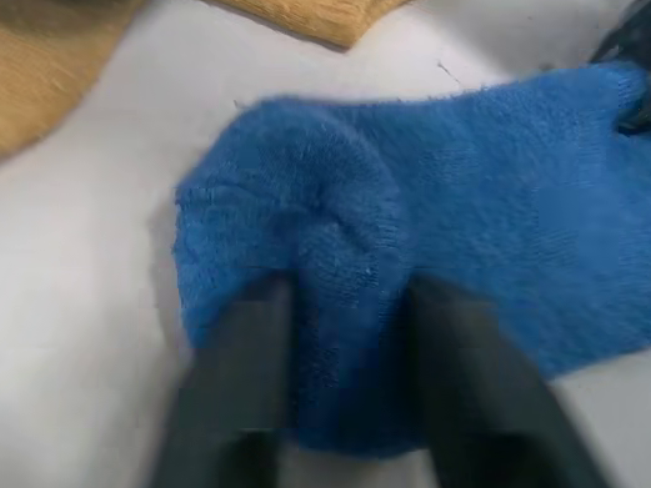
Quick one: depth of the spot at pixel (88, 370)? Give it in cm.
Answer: 9 cm.
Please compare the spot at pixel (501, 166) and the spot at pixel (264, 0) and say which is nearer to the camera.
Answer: The spot at pixel (501, 166).
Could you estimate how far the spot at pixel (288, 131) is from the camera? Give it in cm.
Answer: 10 cm.
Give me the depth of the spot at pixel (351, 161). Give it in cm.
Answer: 10 cm.
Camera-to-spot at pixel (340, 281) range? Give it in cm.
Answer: 9 cm.
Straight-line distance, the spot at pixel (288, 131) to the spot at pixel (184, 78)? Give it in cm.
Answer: 5 cm.
